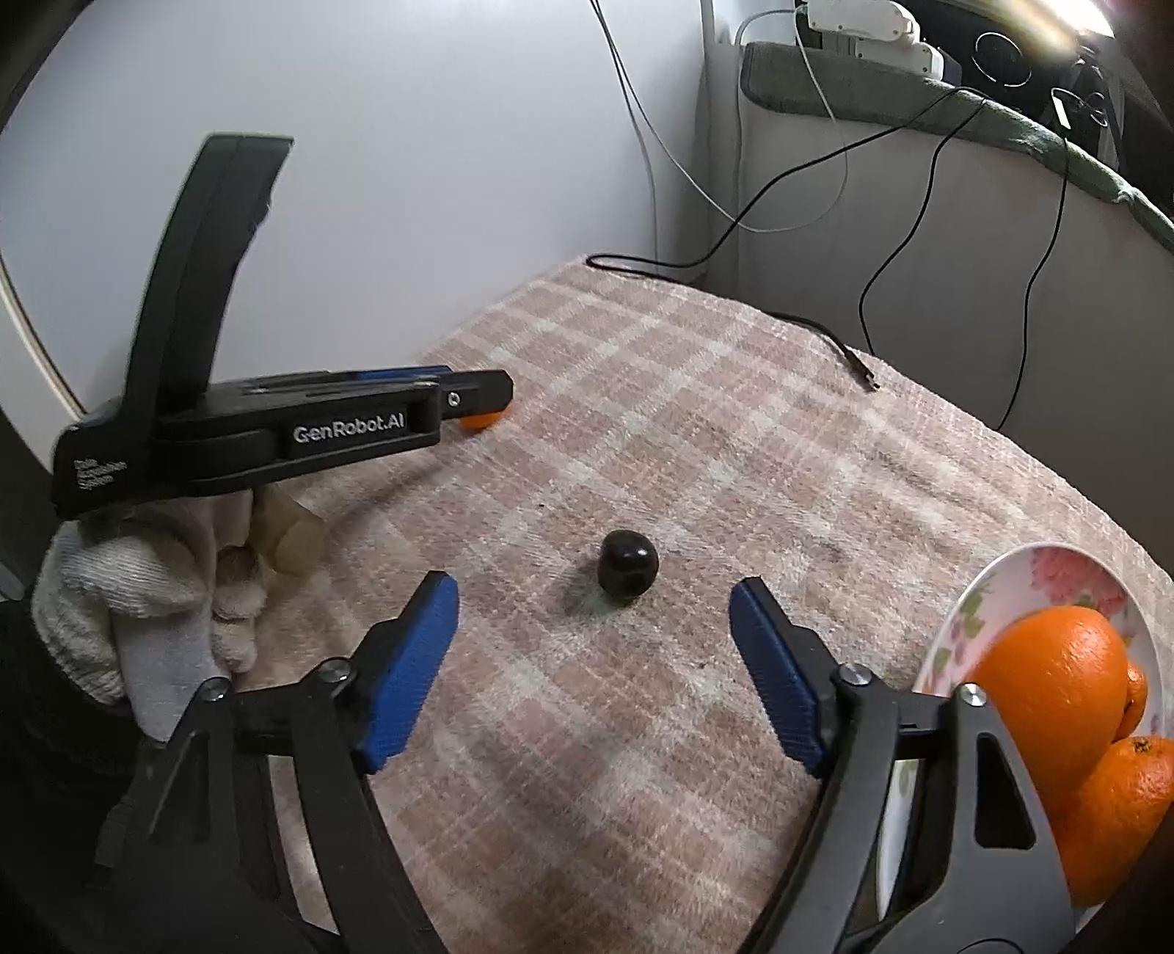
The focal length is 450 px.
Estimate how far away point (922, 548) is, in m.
0.15
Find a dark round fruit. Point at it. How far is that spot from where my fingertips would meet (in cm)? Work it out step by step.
Where the fingertips would meet: pixel (593, 588), depth ≈ 12.9 cm
Dark round fruit: pixel (629, 561), depth ≈ 15.0 cm
Ahead = object depth - fingertip depth = 15.0 - 12.9 = 2.1 cm
Right of the fingertips ≈ 1.2 cm
Down from the fingertips ≈ -0.4 cm
Distance = √(ahead² + right² + down²) = √(2.1² + 1.2² + (-0.4)²) = 2.5 cm
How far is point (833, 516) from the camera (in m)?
0.17
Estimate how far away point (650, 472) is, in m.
0.20
